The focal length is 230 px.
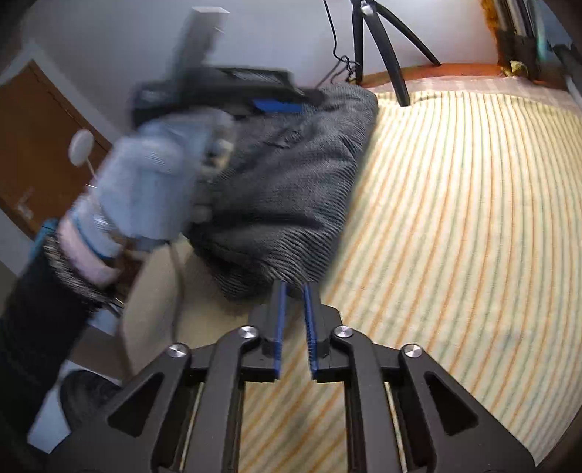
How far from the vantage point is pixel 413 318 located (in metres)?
0.13

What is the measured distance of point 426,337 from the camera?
11.7 centimetres

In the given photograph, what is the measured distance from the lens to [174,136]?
132 mm

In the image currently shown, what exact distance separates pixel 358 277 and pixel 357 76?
34.3 centimetres

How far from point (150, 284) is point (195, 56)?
1.391ft

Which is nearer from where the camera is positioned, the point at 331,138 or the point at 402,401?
the point at 402,401

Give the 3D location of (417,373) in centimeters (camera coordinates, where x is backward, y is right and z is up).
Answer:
(-5.7, 4.2, -4.6)

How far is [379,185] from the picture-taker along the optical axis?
0.686 ft

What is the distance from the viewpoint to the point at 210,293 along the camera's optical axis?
0.26 metres

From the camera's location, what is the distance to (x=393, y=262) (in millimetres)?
161

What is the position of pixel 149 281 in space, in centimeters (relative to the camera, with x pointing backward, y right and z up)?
(-41.2, -30.1, -9.7)

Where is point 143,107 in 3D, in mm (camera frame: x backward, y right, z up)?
(-117, -105, 91)

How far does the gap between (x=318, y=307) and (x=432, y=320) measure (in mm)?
86

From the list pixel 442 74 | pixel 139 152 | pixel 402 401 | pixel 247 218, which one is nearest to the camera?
pixel 402 401

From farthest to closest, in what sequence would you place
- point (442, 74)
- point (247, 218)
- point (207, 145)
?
point (442, 74) → point (247, 218) → point (207, 145)

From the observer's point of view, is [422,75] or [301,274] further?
[422,75]

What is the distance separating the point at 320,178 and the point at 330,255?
6.7 centimetres

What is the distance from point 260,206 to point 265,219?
13 millimetres

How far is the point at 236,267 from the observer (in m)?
0.20

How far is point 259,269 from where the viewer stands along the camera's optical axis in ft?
0.55

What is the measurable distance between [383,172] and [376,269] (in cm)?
10.6

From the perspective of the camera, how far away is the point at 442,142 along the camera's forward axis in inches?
7.32

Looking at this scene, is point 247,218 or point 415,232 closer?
point 415,232
